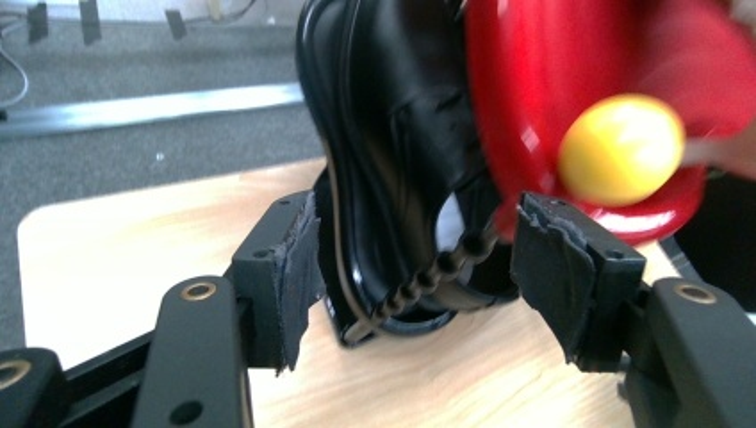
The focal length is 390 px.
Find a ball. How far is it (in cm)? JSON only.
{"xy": [621, 150], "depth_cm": 11.1}
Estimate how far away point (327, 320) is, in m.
0.410
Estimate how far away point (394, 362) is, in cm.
41.2
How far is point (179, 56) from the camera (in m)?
1.307
